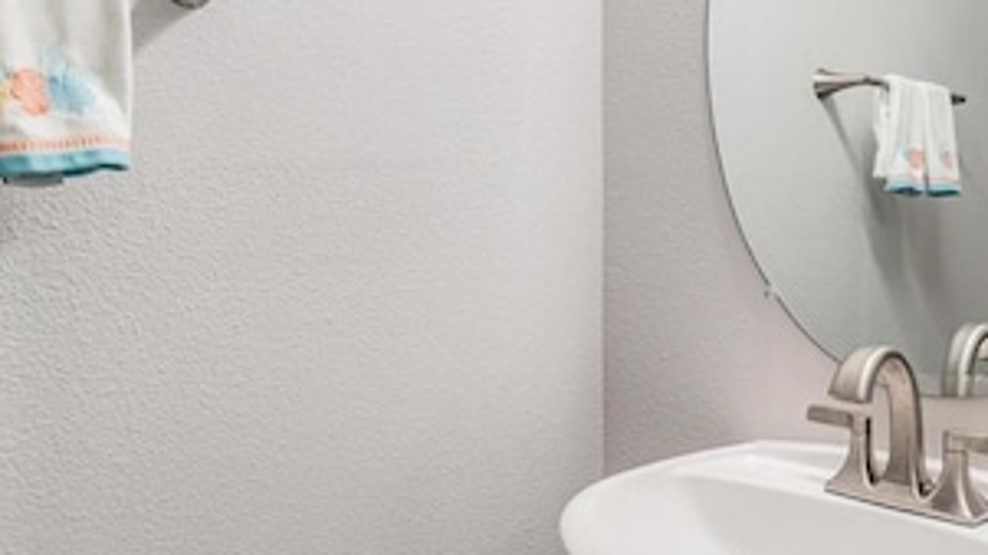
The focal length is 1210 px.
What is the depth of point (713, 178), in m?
1.32
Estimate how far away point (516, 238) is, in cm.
133.9
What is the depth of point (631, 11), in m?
1.41
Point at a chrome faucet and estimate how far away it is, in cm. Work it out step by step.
Location: (904, 444)
Edges: (835, 379), (986, 520)
Span in pixels = sqrt((986 - 835)^2 + (520 - 379)^2) = 207 px
Actual span ≈ 18.2 cm
Distance from the camera = focal length * actual span / span in pixels = 1210 * 18.2 / 207 = 106.4 cm
